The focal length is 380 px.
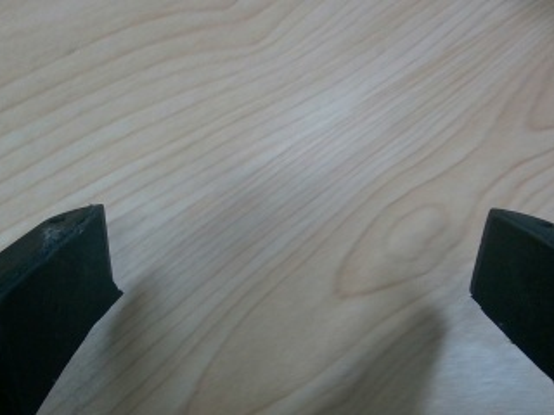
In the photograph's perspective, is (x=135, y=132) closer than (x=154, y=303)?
No

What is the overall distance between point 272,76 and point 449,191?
75 millimetres

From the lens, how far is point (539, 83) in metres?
0.151

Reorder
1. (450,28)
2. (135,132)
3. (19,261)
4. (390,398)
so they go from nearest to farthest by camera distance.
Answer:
1. (19,261)
2. (390,398)
3. (135,132)
4. (450,28)

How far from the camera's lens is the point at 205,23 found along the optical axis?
0.154m

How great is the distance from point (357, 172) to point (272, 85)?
47mm

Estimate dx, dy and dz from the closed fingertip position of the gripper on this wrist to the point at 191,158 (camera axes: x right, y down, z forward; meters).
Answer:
(-0.032, -0.024, 0.011)

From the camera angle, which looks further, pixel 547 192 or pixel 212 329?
pixel 547 192

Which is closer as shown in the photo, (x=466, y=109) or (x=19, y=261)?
(x=19, y=261)

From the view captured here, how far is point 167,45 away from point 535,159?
0.142 meters

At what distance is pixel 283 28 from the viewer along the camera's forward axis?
6.13 inches

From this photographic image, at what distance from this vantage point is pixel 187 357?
97mm

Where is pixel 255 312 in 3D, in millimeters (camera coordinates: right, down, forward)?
(-6, 29, 104)

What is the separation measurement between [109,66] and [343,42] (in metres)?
0.093

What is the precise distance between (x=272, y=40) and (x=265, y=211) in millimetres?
77

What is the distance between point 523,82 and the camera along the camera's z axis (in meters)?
0.151

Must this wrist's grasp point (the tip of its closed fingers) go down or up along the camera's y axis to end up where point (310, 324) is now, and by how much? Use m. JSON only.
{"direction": "down", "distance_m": 0.024}

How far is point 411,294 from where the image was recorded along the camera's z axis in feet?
0.360

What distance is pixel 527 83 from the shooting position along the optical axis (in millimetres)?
151

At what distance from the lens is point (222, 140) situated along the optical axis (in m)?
0.128

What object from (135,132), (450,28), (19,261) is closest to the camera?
(19,261)

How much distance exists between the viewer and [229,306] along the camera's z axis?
0.341ft

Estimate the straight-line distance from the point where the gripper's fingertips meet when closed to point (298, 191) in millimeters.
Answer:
16

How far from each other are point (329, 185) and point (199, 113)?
5.3 centimetres

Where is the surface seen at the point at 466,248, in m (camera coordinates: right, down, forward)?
(0.058, 0.012, 0.118)

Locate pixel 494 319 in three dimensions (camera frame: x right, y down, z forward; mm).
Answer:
(48, 25, 85)

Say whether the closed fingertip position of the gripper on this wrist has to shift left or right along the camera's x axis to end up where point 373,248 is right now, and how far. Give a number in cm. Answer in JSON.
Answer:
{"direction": "right", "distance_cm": 2.6}
